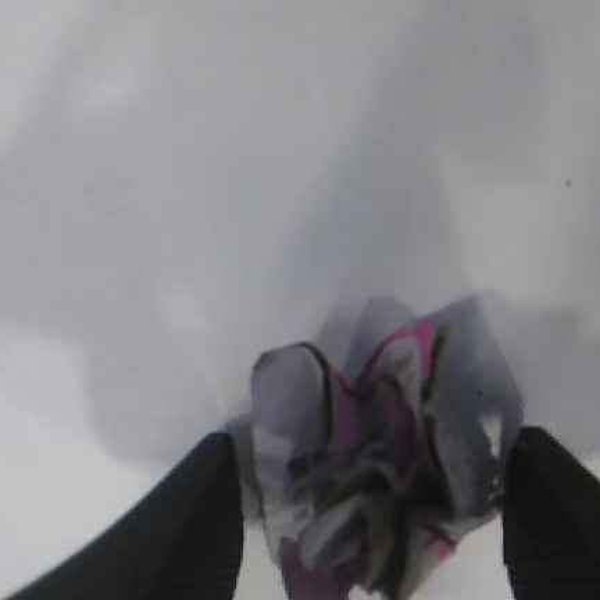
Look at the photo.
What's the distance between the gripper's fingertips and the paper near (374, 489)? 25 mm
